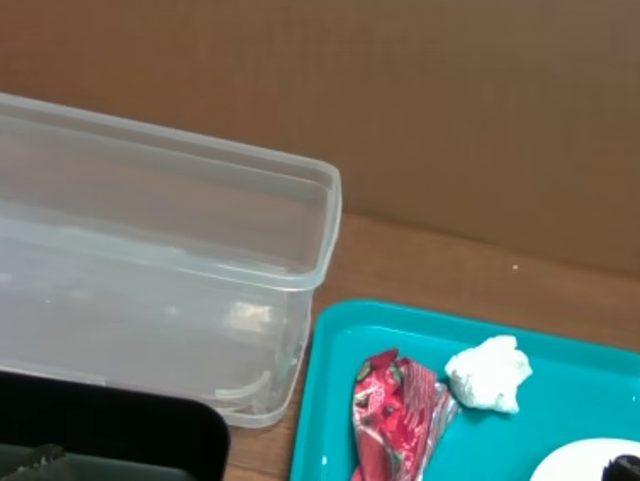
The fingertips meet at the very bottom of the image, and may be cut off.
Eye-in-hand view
> Advance the TCP 0.1 metres along its approach direction: would it remain short of the red wrapper seen at (403,401)?
Yes
> What lateral offset separates the red wrapper seen at (403,401) from the gripper's fingertips?
0.039 metres right
> how far is the white tissue seen at (486,371) in front of gripper along the direction its pointing
Around 0.231 metres
> Which direction, left or right, aligns the end effector with the white tissue seen at (486,371)?
Right
